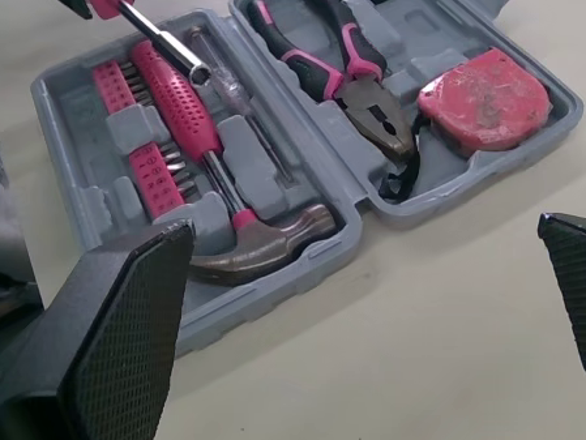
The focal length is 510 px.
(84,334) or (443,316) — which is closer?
(84,334)

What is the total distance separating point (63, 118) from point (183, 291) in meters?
0.244

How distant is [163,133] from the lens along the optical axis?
11.08 inches

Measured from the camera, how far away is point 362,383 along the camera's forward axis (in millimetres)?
214

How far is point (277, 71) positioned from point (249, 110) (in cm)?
2.9

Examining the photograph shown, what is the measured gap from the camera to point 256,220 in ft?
0.801

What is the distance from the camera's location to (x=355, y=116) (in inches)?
10.55

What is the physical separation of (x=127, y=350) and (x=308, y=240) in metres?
0.166

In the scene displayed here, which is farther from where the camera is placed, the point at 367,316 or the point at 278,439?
the point at 367,316

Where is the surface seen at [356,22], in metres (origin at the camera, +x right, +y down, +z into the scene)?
(0.039, -0.120, 0.304)

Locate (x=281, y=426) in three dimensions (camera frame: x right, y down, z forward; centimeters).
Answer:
(-0.4, 8.1, 21.0)

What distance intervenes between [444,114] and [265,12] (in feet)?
0.454

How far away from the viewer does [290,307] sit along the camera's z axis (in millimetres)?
237

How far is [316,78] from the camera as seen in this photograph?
0.926 feet

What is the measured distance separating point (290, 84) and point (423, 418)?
0.591ft

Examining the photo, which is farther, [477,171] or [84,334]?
[477,171]

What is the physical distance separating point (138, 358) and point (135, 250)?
0.054 ft

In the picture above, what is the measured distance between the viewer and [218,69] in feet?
0.977

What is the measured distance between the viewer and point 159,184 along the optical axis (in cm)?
26.0

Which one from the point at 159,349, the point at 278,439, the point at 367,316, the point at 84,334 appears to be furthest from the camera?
the point at 367,316

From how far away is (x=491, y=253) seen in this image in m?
0.233

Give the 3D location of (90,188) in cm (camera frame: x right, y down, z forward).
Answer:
(-10.1, -1.6, 26.5)

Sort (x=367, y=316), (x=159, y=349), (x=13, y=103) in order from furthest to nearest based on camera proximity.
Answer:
1. (x=13, y=103)
2. (x=367, y=316)
3. (x=159, y=349)
